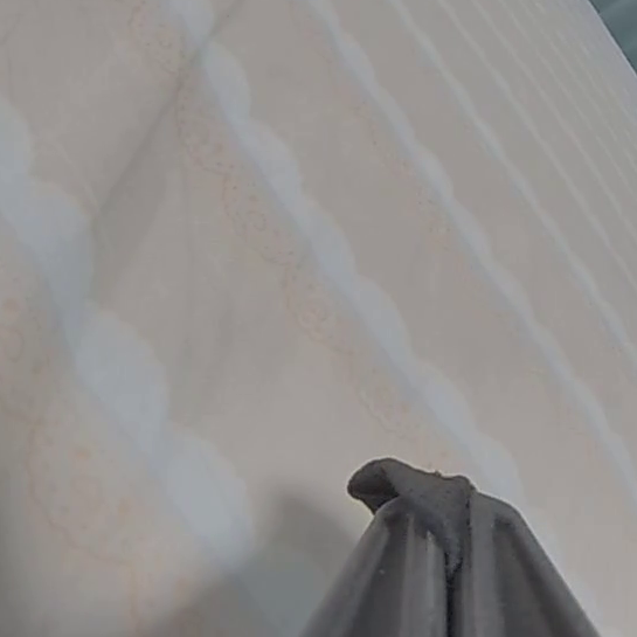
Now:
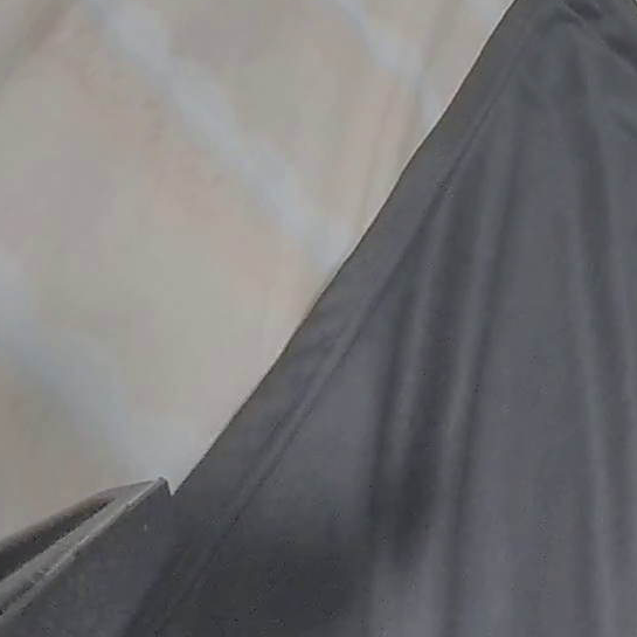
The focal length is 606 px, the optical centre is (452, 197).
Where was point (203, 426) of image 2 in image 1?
out of view
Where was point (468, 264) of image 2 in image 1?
out of view
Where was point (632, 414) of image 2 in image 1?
out of view
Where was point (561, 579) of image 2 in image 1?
out of view
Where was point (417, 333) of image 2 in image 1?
out of view
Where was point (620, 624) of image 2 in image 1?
out of view
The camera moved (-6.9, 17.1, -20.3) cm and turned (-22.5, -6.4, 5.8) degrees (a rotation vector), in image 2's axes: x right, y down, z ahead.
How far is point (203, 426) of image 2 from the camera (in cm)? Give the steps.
Match in image 1: out of view, so can't triangulate
Depth ≈ 14.0 cm
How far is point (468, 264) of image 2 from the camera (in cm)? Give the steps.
Match in image 1: out of view, so can't triangulate
Depth ≈ 20.6 cm
